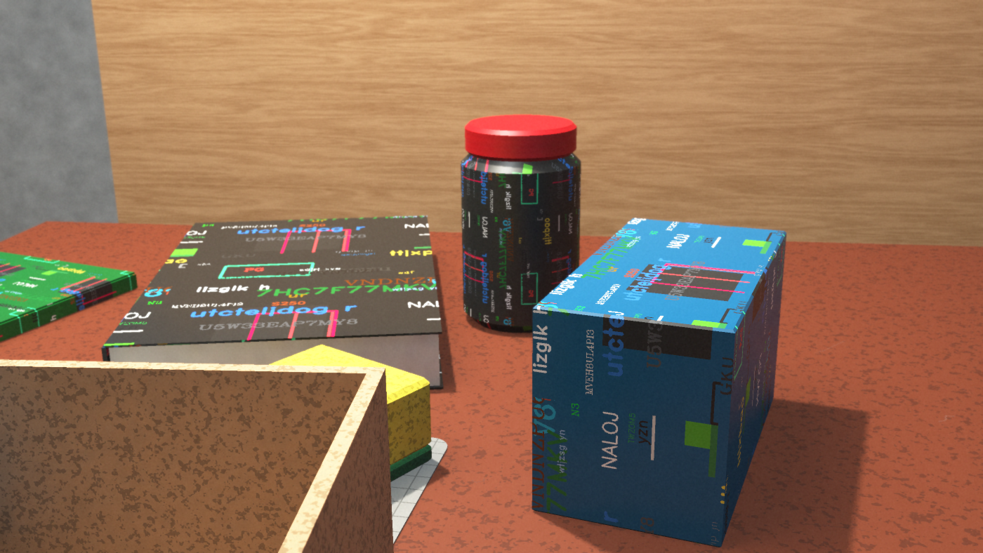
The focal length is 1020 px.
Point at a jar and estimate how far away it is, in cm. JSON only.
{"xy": [517, 215], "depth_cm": 49.9}
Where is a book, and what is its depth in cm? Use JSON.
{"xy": [291, 295], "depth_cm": 49.8}
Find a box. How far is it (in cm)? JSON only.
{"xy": [656, 377], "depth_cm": 32.3}
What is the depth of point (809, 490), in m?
0.367
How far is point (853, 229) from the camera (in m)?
0.800
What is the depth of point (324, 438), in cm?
28.6
